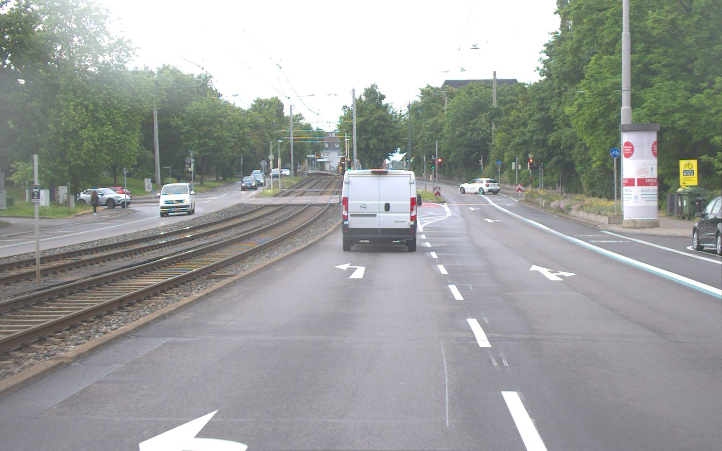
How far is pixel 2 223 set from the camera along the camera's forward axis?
64.2 meters

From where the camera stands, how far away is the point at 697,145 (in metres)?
71.9

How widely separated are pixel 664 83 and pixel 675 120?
599 cm

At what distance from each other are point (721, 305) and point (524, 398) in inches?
388

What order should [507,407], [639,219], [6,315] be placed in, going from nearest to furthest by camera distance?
[507,407] → [6,315] → [639,219]

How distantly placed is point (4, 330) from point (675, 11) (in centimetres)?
5305

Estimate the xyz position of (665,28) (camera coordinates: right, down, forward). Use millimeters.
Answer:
(15306, -9566, 64389)

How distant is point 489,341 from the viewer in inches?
552

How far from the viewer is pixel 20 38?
62.7 metres

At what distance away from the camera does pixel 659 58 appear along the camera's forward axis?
65.7 meters

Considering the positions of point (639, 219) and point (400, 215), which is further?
point (639, 219)

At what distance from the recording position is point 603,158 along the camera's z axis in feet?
243

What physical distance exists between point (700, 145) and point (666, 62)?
4577mm

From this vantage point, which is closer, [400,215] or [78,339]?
[78,339]

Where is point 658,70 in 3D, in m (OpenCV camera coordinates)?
(16.16, -8.02, 69.37)

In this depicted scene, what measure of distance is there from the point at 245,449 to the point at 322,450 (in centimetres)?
48

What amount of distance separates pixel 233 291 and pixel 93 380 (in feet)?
31.7

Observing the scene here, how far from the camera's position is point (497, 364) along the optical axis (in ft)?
40.1

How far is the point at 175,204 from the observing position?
78140 mm

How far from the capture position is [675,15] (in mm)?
63635

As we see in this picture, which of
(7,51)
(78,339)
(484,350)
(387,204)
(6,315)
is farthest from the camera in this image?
(7,51)

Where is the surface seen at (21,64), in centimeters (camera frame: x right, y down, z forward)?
(-1634, -755, 6239)

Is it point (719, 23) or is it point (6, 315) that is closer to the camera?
point (6, 315)
